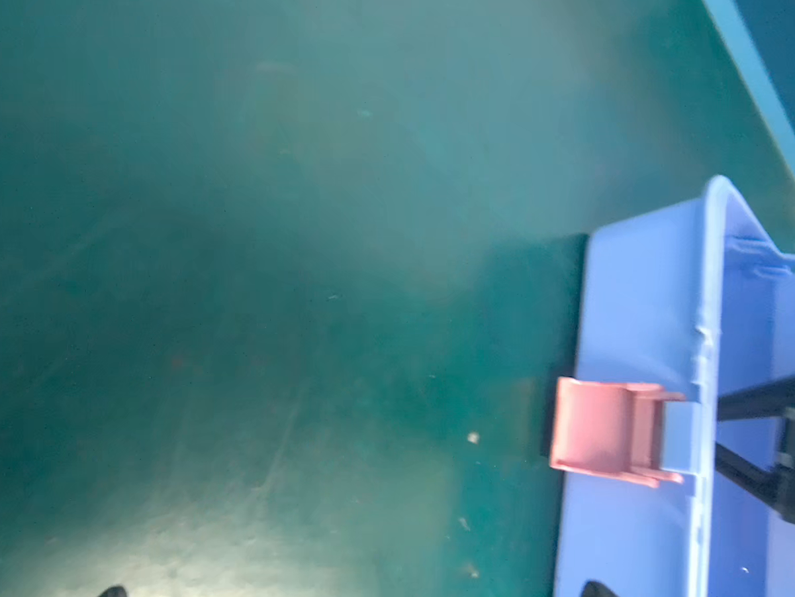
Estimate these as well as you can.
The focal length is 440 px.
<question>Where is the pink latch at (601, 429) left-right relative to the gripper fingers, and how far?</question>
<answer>I'd say 13.1 cm right.</answer>
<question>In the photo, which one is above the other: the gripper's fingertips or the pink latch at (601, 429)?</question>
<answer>In the photo, the pink latch at (601, 429) is above the gripper's fingertips.</answer>
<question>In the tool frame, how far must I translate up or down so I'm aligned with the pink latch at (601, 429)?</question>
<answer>The gripper should go 5.6 cm down.</answer>
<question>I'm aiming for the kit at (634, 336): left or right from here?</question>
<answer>From what I can see, right.</answer>
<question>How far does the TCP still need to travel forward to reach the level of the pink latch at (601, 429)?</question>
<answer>Roughly 12.2 cm.</answer>
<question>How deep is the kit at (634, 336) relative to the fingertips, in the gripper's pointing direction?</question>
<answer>That'd be 14.6 cm.</answer>
